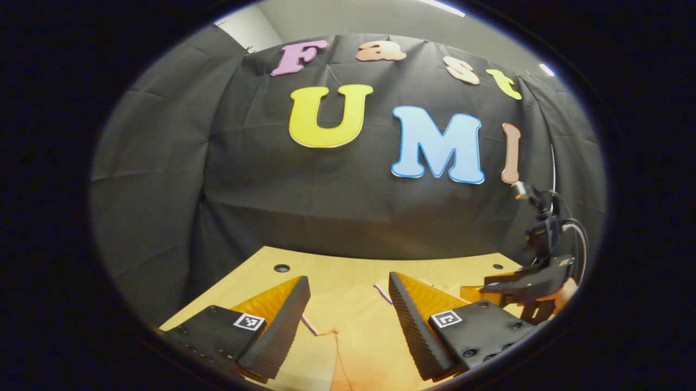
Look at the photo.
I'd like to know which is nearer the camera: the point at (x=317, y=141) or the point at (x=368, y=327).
the point at (x=368, y=327)
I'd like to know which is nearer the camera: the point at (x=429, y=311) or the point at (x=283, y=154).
the point at (x=429, y=311)
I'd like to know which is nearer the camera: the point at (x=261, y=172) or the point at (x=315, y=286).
the point at (x=315, y=286)
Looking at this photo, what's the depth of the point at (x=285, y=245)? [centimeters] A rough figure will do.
70 centimeters
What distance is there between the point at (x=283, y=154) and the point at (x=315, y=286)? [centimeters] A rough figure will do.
57 centimeters
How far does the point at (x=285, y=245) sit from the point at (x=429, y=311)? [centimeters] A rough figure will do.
72 centimeters
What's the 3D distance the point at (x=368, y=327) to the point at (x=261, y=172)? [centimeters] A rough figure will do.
73 centimeters
